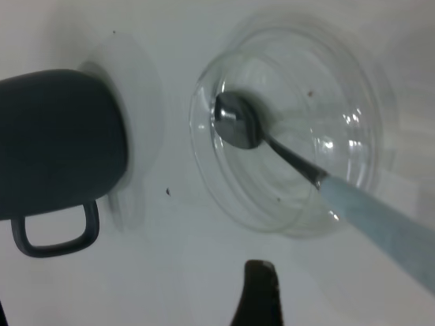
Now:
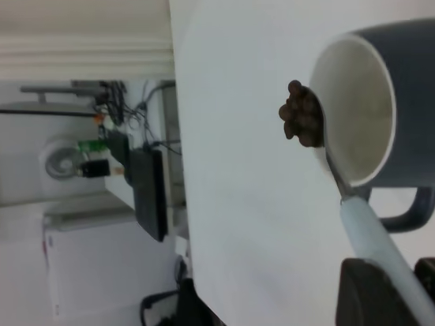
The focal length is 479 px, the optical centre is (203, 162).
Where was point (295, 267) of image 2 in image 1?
[70, 319]
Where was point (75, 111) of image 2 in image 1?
out of view
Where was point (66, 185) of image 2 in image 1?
out of view
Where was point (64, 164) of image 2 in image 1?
out of view
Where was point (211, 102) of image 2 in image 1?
out of view
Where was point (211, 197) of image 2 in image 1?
[9, 277]
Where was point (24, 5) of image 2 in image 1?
out of view
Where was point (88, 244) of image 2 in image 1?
out of view
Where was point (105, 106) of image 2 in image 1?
out of view
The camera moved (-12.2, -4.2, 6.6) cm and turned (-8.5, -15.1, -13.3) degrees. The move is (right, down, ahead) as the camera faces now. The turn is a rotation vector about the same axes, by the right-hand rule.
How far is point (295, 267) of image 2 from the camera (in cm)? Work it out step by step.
Same point in image 1: (70, 319)
Lens distortion: small
Without the rotation = (70, 319) rotated by (8.5, 15.1, 13.3) degrees = (179, 221)
Parallax in x = 179 − 295 = -116 px
Pixels from centre = 179 − 203 = -24 px
Depth = (focal length × move right − pixels from centre × move ahead) / parallax = (479 × (-12.2) − (-24) × 6.6) / (-116) = (-5843.8 − (-158.4)) / (-116) = -5685.4 / (-116) = 49.0 cm
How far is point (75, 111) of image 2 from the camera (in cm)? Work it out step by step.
Same point in image 1: out of view, so can't triangulate
Depth ≈ 183.1 cm
